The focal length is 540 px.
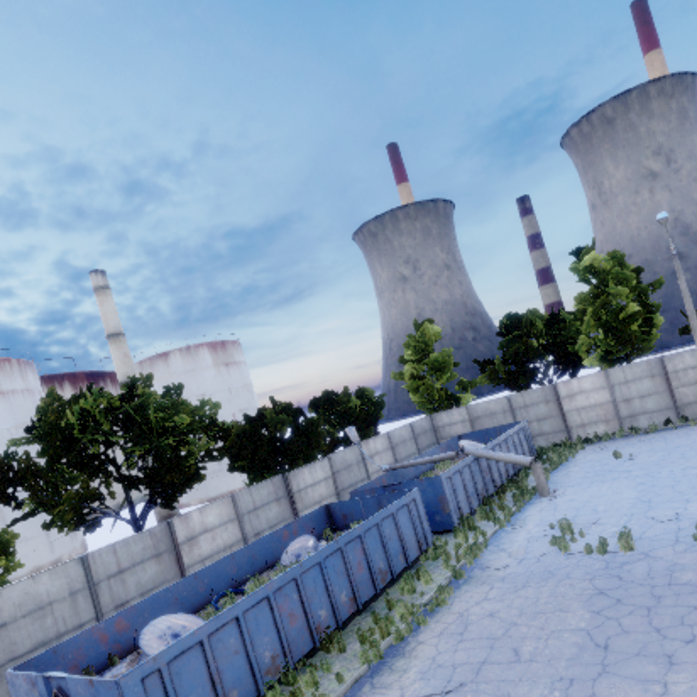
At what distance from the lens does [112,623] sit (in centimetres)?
1352

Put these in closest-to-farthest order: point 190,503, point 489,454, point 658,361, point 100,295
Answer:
point 489,454, point 658,361, point 100,295, point 190,503

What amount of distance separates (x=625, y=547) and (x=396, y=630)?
645 cm

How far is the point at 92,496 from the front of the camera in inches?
850

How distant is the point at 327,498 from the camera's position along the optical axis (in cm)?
2523

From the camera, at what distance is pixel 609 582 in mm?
12096

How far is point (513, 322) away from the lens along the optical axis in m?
37.3

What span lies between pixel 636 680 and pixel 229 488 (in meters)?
55.3

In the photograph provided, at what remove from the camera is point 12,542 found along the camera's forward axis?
19586 mm

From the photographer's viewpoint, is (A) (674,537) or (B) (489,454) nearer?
(A) (674,537)

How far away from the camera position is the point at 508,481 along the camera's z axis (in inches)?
967

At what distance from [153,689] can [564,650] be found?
7.85m

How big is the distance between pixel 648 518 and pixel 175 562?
15427 millimetres

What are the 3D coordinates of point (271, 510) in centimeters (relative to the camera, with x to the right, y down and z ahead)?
(-321, 694, 2246)

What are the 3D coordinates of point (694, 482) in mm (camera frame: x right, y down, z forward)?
(11817, 4651, 17457)

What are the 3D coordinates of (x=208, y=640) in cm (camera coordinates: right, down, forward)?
(-287, 607, 1078)

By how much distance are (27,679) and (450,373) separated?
102 ft

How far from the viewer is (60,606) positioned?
1511 centimetres

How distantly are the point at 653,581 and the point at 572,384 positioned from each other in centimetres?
2042

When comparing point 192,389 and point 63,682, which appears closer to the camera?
point 63,682

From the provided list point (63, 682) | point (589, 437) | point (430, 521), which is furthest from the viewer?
point (589, 437)

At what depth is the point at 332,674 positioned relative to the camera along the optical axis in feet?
38.5

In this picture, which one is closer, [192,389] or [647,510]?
[647,510]
